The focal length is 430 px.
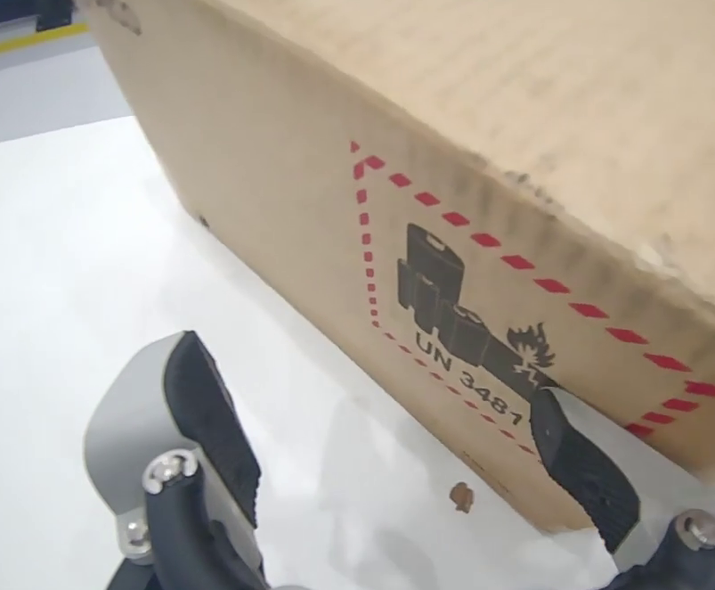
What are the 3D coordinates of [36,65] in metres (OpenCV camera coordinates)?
(-1.147, -0.817, 1.690)

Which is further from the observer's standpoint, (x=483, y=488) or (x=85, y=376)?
(x=85, y=376)

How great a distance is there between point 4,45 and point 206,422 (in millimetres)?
2347

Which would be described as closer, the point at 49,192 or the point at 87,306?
the point at 87,306

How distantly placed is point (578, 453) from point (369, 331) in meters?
0.104

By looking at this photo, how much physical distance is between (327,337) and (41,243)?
208 mm

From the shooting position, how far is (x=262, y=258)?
0.236 m

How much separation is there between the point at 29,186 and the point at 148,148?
86 mm

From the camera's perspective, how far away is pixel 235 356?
0.244 metres

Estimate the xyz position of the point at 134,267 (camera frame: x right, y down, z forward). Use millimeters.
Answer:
(-140, -16, 286)

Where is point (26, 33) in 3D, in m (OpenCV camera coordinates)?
(-1.284, -1.009, 1.829)

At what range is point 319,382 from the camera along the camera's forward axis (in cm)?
23.1

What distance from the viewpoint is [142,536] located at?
3.24 inches

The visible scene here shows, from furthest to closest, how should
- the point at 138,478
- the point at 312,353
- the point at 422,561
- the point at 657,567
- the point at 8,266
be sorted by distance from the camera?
the point at 8,266, the point at 312,353, the point at 422,561, the point at 138,478, the point at 657,567

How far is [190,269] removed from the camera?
28.2 centimetres

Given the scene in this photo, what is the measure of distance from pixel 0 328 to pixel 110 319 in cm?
6.5

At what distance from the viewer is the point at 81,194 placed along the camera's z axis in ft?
1.076

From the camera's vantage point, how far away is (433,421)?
19.3cm

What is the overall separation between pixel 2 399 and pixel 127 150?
0.202 meters

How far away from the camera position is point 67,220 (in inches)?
12.38

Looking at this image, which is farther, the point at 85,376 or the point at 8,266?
the point at 8,266

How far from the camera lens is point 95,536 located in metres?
0.194

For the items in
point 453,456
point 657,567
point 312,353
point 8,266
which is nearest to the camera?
point 657,567
